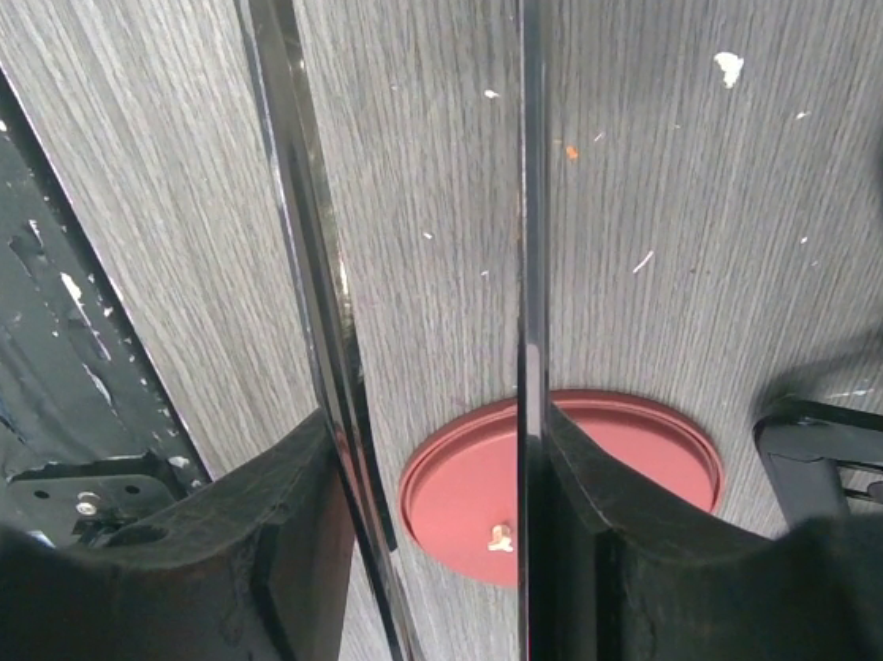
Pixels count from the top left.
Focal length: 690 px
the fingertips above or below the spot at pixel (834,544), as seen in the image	above
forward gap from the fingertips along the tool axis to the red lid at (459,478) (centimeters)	5
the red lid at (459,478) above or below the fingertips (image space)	below
